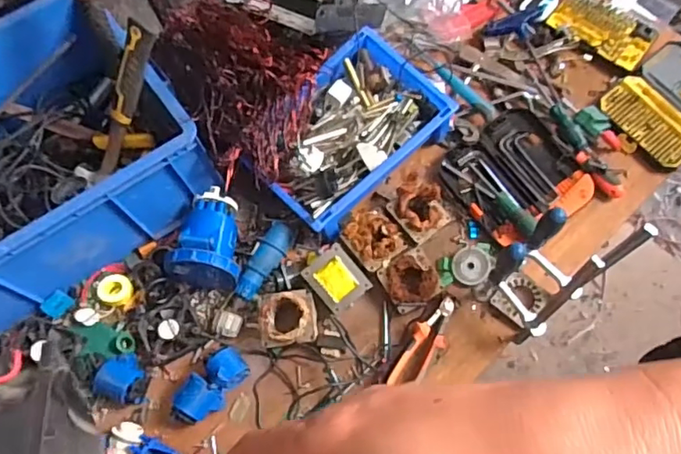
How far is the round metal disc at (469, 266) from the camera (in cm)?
88.0
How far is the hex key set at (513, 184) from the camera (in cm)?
93.0
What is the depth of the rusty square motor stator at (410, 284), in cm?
85.3
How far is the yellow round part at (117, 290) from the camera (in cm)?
83.6
